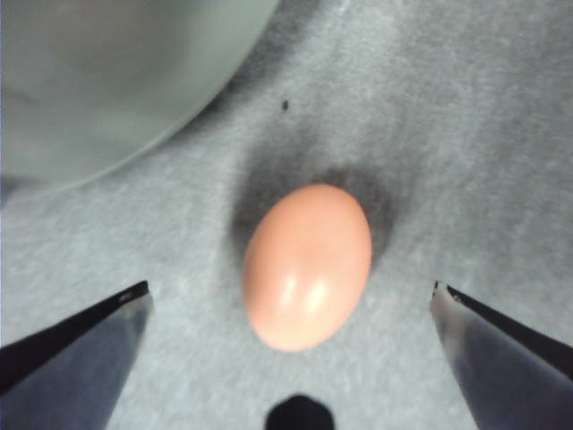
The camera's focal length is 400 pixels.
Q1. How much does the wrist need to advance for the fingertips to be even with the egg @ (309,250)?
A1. around 0.5 centimetres

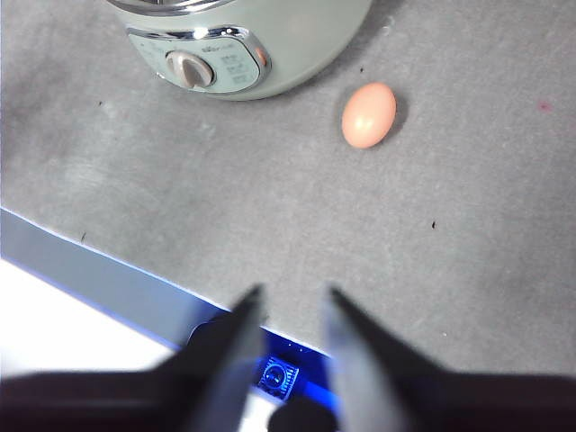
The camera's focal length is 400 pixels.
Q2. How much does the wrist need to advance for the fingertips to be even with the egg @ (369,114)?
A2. around 23.2 centimetres

